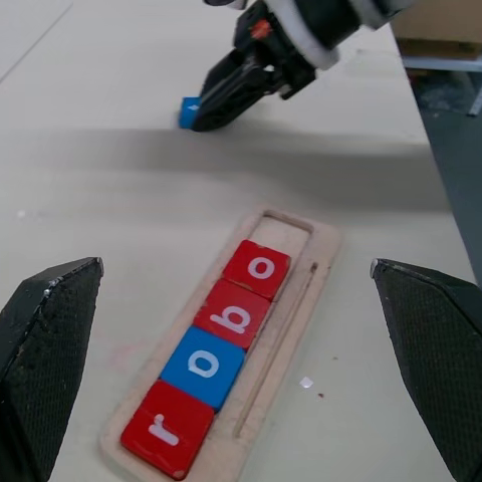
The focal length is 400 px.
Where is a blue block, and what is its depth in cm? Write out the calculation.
Pixel: (203, 367)
Edge pixels: (176, 349), (233, 382)
Span in the image = √((233 − 176)² + (382 − 349)²) = 66 px
True span ≈ 3.0 cm
Depth = focal length × true span ÷ span in the image = 400 × 3.0 ÷ 66 = 18.2 cm
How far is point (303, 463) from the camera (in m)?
0.157
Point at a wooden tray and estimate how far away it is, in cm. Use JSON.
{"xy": [309, 241], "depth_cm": 23.2}
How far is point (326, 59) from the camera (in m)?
0.246
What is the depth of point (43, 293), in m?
0.072
